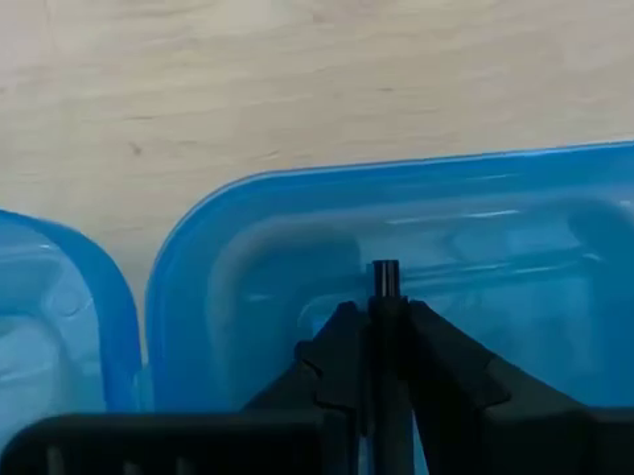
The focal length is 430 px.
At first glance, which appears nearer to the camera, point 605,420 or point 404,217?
point 605,420

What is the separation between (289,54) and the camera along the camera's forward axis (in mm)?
122

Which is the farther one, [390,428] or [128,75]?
[128,75]

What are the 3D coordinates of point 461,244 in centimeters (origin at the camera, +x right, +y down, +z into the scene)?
(3.8, 0.2, 11.1)

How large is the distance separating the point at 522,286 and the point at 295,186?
66mm

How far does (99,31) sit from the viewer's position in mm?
120

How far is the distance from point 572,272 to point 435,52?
0.07 metres

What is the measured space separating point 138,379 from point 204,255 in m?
0.04

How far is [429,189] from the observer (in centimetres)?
11.3

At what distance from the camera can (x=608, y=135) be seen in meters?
0.12

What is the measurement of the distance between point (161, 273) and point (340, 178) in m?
0.05

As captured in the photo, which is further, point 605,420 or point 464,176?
point 464,176

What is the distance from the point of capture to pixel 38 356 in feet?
0.34

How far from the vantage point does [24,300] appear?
0.342 ft

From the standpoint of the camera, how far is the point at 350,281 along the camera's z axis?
0.360 ft

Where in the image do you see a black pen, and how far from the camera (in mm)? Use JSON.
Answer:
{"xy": [383, 276], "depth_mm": 103}

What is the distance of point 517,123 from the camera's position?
12.3cm

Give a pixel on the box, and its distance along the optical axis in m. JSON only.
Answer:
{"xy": [546, 198], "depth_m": 0.113}

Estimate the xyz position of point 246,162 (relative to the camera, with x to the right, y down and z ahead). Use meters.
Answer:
(-0.019, -0.020, 0.118)
